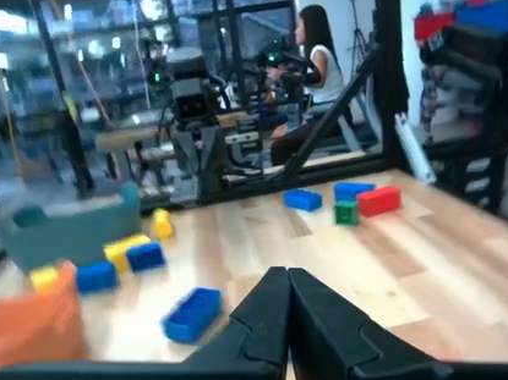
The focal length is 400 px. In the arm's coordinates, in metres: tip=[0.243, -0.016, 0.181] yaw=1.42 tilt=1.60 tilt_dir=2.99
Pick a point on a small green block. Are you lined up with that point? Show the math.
Small green block: at (344, 207)
Where the gripper would land if lowered vertically: below the picture
Offset right in the picture ≈ 0.095 m
Offset up in the picture ≈ 0.413 m
Picture right, in the arm's axes = (cos(yaw), sin(yaw)) = (cos(1.42), sin(1.42)) = (0.150, 0.989)
Picture up, in the arm's axes = (-sin(yaw), cos(yaw)) = (-0.989, 0.150)
Move = offset right * picture right + offset up * picture up = 0.095 * (0.150, 0.989) + 0.413 * (-0.989, 0.150) = (-0.394, 0.156) m
Goal = tip + move = (0.243, -0.016) + (-0.394, 0.156) = (-0.151, 0.140) m
Length of the move = sqrt((-0.394)^2 + 0.156^2) = 0.424 m
Lined up (within 0.02 m)? 0.424 >= 0.02, so no
